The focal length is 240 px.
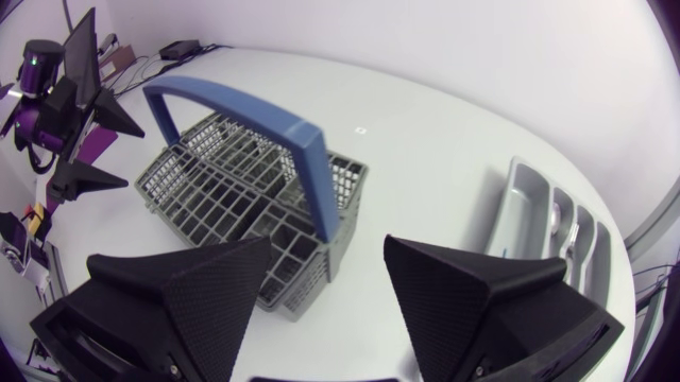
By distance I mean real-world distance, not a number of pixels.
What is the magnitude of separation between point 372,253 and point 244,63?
27.21 inches

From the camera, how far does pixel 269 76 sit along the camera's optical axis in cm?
59.8

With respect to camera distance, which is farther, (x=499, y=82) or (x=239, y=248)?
(x=499, y=82)

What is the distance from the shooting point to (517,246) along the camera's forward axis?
26.9 cm

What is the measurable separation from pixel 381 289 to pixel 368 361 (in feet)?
0.288

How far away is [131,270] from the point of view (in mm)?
40

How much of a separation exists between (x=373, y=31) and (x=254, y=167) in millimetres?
520

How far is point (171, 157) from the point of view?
235 millimetres

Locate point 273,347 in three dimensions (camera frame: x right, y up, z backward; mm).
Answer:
(-62, -184, -212)

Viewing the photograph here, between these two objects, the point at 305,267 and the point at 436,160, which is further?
the point at 436,160

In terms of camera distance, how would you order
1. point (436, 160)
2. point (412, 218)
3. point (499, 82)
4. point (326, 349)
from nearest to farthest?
point (326, 349) → point (412, 218) → point (436, 160) → point (499, 82)

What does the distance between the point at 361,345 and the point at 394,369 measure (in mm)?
48

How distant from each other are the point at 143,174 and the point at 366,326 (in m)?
0.303

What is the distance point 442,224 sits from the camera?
0.307 m

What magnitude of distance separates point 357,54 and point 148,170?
58.8 centimetres

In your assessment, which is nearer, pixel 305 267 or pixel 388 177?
pixel 305 267

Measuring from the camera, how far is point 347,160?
0.219 m

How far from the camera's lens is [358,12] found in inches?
20.20

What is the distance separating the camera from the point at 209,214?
184 millimetres

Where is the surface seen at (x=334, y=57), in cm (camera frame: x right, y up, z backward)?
(1.2, 35.9, -65.3)

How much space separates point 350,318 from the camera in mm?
234

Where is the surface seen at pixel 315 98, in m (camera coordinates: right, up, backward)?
(-0.034, 0.179, -0.513)

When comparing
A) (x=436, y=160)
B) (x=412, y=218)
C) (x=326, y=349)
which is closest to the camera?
(x=326, y=349)
